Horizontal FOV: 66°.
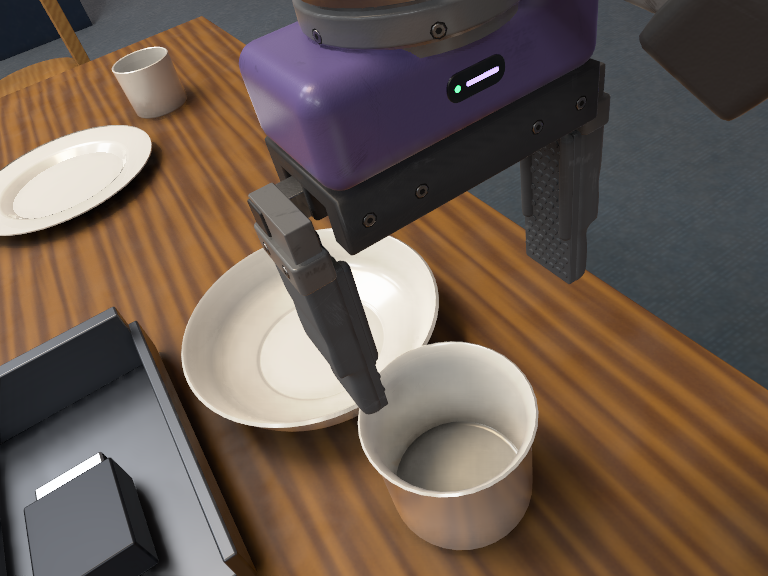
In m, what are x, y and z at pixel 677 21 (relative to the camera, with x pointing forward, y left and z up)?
(0.100, -0.050, 0.045)

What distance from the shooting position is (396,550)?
391mm

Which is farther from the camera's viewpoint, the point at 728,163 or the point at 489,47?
the point at 728,163

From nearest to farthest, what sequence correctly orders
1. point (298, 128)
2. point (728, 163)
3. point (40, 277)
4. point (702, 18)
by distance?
point (702, 18)
point (298, 128)
point (40, 277)
point (728, 163)

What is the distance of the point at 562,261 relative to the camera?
0.830 ft

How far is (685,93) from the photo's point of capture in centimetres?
204.8

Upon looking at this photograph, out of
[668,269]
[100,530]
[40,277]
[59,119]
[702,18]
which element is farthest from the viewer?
[668,269]

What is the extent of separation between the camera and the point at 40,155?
0.895 meters

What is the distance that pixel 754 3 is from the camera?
0.298 feet

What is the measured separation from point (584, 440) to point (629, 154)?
1.668m

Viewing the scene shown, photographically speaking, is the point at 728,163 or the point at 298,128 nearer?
the point at 298,128

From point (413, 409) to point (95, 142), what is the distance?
72.8cm

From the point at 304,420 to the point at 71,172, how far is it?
0.654 metres

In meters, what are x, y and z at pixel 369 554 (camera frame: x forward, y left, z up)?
(0.393, 0.010, -0.177)

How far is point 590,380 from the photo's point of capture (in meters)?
0.453

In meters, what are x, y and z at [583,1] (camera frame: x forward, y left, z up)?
(0.161, -0.054, 0.078)

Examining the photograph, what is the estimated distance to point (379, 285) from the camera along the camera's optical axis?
0.551m

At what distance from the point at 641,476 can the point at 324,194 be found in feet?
1.106

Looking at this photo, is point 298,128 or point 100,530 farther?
point 100,530

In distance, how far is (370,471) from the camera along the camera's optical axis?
0.436m

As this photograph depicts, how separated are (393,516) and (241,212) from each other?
0.430 m

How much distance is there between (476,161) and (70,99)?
1.134 m

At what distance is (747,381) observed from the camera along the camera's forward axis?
1.402 feet
